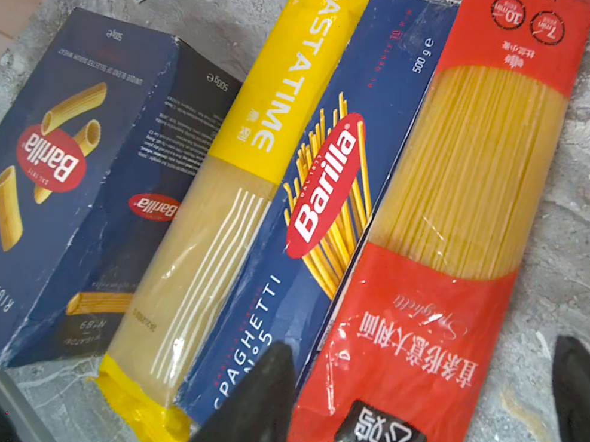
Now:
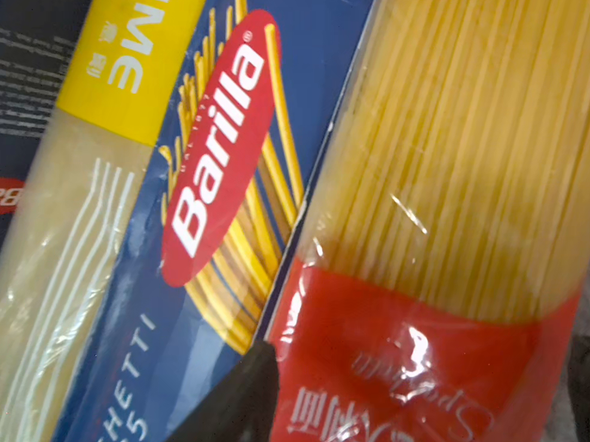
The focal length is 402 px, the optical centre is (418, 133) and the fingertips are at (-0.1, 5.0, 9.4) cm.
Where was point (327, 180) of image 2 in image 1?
[385, 204]
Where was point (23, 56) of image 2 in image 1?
[197, 125]
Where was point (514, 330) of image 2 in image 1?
[480, 283]
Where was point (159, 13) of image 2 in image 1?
[287, 107]
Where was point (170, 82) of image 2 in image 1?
[292, 147]
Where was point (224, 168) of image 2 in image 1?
[329, 194]
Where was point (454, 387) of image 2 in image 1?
[447, 313]
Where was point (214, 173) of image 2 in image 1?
[323, 197]
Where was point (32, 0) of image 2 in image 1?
[208, 93]
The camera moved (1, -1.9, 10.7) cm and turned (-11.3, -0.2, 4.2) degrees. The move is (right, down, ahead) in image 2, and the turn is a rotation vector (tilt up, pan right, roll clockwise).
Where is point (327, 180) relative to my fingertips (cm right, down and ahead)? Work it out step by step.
Same point in image 1: (385, 204)
Lens distortion: small
Corrected for the turn = (385, 204) rotated by (11.3, 0.2, -4.2) degrees = (389, 126)
Parallax in x = 389 - 327 = 62 px
Pixels from centre = 389 - 418 = -29 px
Depth = (focal length * move right - pixels from centre * move ahead) / parallax = (402 * 1 - (-29) * 10.7) / 62 = (402 - (-310.3)) / 62 = 712.3 / 62 = 11.5 cm
Right of the camera = (x - centre x) * depth / focal length = (327 - 418) * 11.5 / 402 = -2.6 cm
Down from the camera = (y - centre y) * depth / focal length = (180 - 133) * 11.5 / 402 = 1.3 cm
From the fingertips = (right, down, depth) - fingertips = (-2.6, 1.3, 11.5) - (-0.1, 5.0, 9.4) = (-2.5, -3.7, 2.1) cm
Is that point where the fingertips would close? no
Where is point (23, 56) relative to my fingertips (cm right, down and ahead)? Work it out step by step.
Same point in image 1: (197, 125)
Lens distortion: small
Corrected for the turn = (197, 125) rotated by (11.3, 0.2, -4.2) degrees = (192, 61)
Parallax in x = 192 - 23 = 169 px
Pixels from centre = 192 - 418 = -226 px
Depth = (focal length * move right - pixels from centre * move ahead) / parallax = (402 * 1 - (-226) * 10.7) / 169 = (402 - (-2418.2)) / 169 = 2820.2 / 169 = 16.7 cm
Right of the camera: about -16.5 cm
Down from the camera: about -3.0 cm
From the fingertips = (right, down, depth) - fingertips = (-16.5, -3.0, 16.7) - (-0.1, 5.0, 9.4) = (-16.4, -8.0, 7.3) cm
Is that point where the fingertips would close? no
